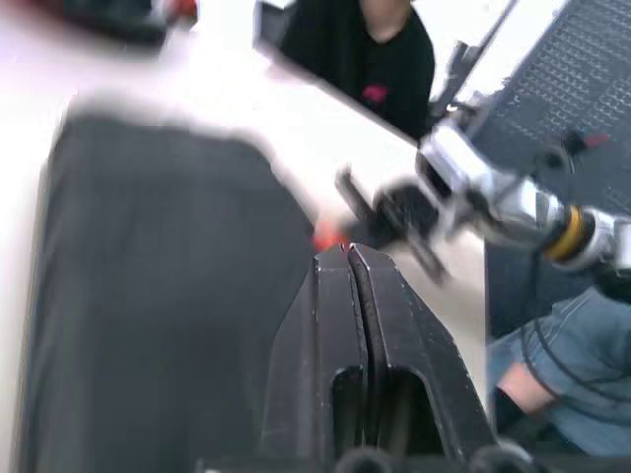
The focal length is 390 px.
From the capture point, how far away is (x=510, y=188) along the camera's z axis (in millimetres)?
346

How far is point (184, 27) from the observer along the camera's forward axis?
752 mm

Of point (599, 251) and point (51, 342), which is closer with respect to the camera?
point (51, 342)

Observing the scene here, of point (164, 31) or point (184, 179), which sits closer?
point (184, 179)

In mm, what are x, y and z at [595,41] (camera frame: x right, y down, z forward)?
(767, -540, 1055)

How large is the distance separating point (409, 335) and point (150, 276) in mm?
178

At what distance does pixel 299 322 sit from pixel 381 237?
249 mm

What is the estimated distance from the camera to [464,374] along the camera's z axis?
0.061 m

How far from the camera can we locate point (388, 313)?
6.7cm

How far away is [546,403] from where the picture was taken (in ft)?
2.775

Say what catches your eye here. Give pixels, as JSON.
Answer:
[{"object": "lid", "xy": [149, 297]}]

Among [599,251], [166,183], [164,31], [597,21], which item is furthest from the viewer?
[597,21]

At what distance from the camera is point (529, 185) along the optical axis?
0.360 metres

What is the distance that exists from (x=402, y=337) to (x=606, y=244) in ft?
1.380

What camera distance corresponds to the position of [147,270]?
210mm

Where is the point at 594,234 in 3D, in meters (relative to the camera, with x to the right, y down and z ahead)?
(0.275, -0.004, 0.380)

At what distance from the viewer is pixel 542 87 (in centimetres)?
114.0

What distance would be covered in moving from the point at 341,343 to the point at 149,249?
0.185 metres
